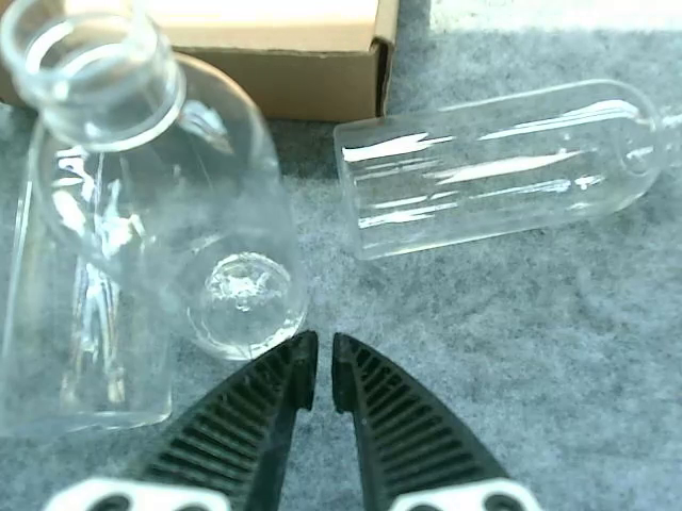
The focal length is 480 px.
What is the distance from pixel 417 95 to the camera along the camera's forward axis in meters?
0.183

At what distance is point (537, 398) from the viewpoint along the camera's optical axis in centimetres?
14.6

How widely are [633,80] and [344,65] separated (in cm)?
11.3

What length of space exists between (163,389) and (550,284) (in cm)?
12.9

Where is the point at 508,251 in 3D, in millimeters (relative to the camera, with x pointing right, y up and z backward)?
(52, 1, -161)

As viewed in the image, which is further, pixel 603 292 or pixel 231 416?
pixel 603 292

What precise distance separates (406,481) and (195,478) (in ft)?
0.114

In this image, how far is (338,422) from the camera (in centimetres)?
14.7

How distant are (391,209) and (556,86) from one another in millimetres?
80

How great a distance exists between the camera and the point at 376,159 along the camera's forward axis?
175 mm

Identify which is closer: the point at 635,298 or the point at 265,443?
the point at 265,443

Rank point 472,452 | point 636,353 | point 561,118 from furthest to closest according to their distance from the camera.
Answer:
point 561,118 → point 636,353 → point 472,452

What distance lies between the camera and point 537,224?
164mm

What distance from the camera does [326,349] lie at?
15.4 cm

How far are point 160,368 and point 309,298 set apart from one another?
5.3 cm

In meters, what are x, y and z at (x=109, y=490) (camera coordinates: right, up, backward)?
(-0.036, -0.035, -0.071)

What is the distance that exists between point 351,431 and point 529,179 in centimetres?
10.4

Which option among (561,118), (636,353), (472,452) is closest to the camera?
(472,452)

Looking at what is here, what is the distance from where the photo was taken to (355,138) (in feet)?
0.584

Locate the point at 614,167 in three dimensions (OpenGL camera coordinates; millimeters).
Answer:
(92, 31, -169)

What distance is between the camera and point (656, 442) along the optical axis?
5.53 inches

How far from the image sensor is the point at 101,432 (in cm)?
15.0

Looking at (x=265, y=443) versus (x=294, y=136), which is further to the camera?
(x=294, y=136)
